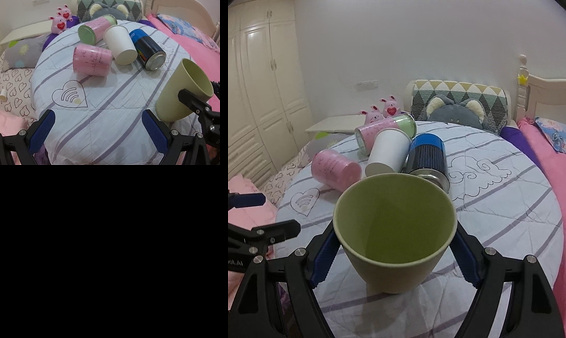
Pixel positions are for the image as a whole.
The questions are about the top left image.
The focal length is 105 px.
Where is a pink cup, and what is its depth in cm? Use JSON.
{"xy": [91, 60], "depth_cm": 18.0}
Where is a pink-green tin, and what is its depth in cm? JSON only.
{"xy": [95, 29], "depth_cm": 25.1}
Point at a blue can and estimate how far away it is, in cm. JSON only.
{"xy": [149, 51], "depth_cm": 20.8}
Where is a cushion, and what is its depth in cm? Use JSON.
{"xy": [100, 112], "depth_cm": 17.0}
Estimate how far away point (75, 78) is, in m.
0.21
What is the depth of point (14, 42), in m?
0.84
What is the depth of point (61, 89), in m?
0.20
